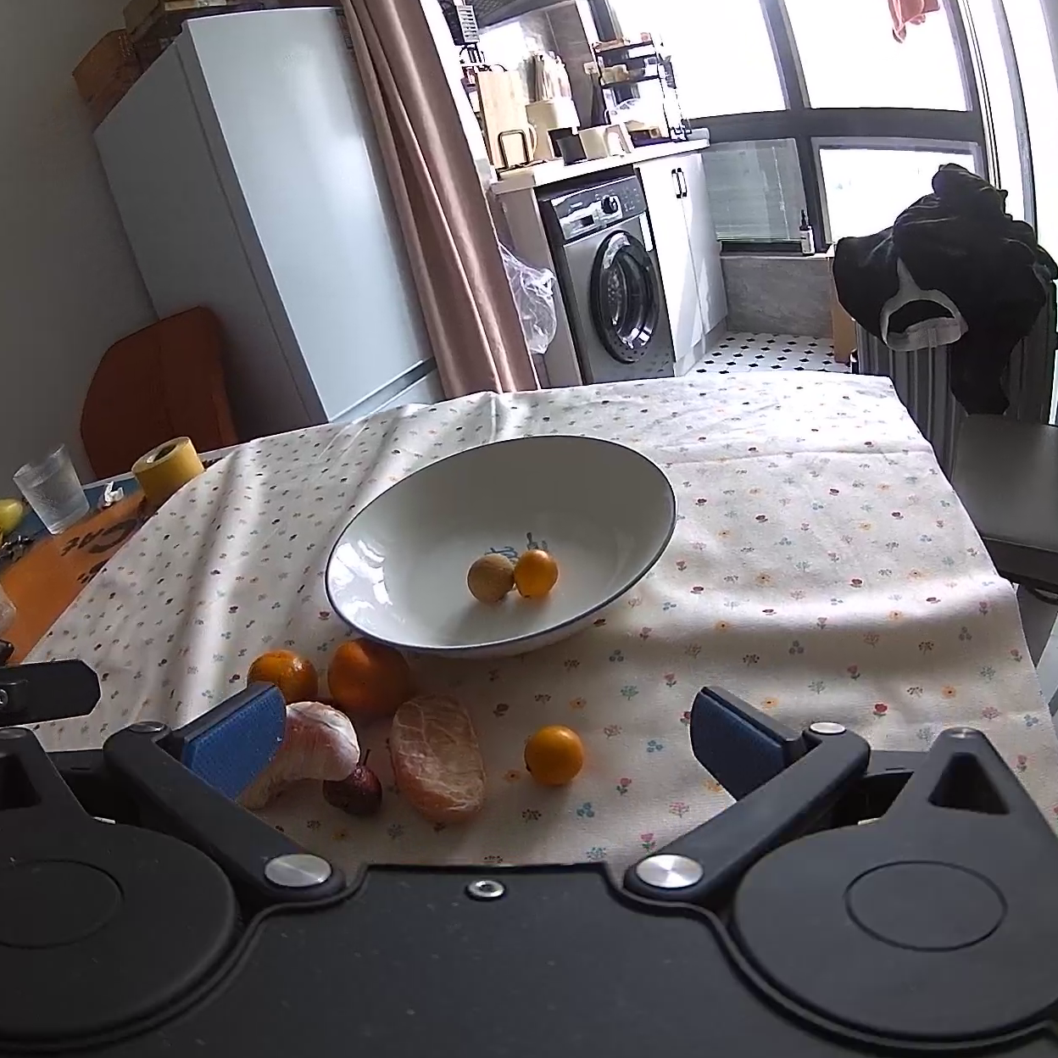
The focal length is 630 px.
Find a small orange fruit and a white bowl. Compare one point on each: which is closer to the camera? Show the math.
Small orange fruit: pixel (554, 753), depth ≈ 24.8 cm
White bowl: pixel (587, 500), depth ≈ 40.5 cm
Compare the depths: 24.8 < 40.5
Answer: small orange fruit
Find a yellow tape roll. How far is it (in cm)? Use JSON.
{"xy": [172, 462], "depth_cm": 65.5}
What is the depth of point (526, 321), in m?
1.612
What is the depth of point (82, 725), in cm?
36.4
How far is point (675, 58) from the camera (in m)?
2.154
